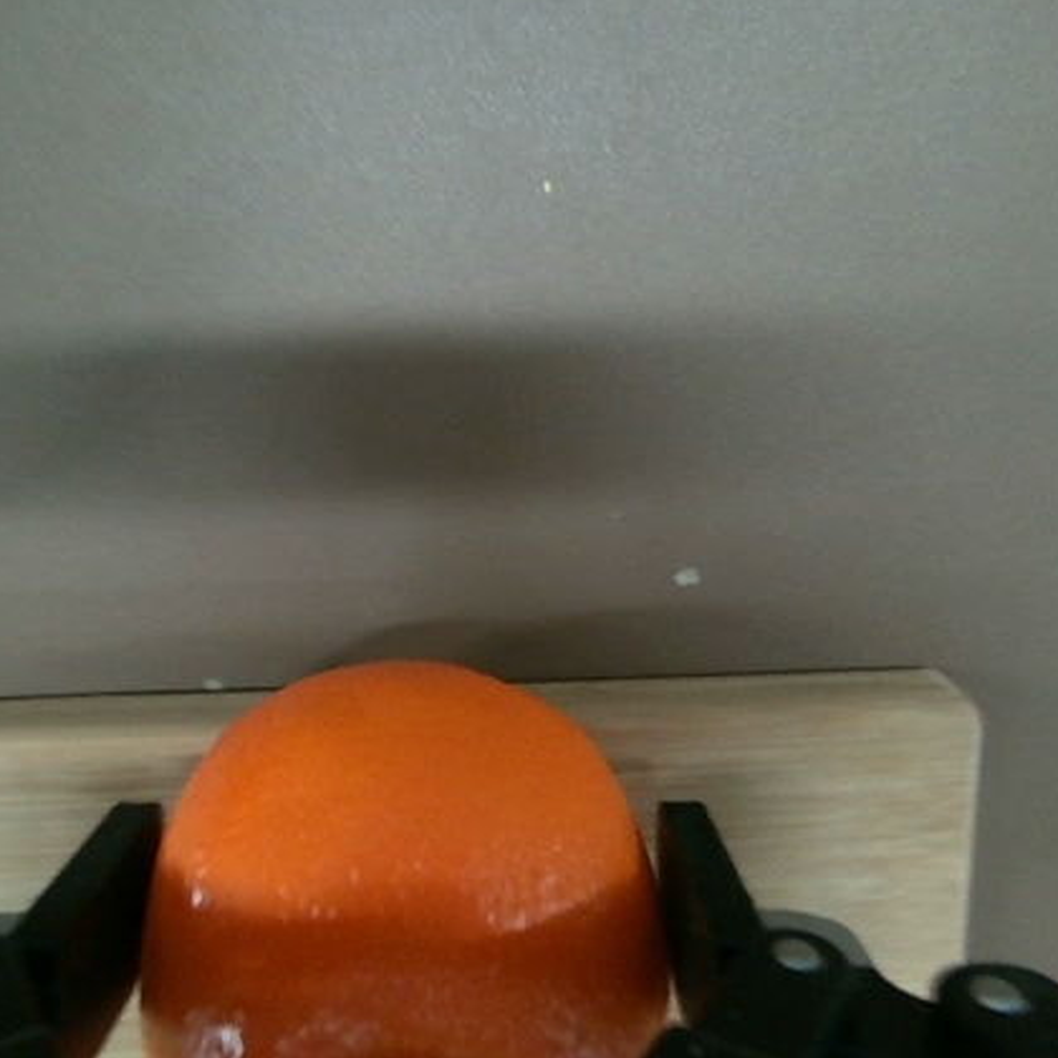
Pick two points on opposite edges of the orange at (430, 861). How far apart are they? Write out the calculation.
Physical size ≈ 6.5 cm
Edge pixels: (160, 861), (647, 861)
Size in the image = 647 - 160 = 487 px
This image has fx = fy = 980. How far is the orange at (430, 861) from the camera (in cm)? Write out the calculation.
Depth = focal length * physical size / size in the image = 980 * 6.5 / 487 = 13.1 cm
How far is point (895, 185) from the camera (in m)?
0.162
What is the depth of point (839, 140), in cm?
16.1
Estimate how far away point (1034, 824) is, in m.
0.187
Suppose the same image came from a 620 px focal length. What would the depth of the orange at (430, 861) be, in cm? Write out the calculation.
Depth = focal length * physical size / size in the image = 620 * 6.5 / 487 = 8.3 cm
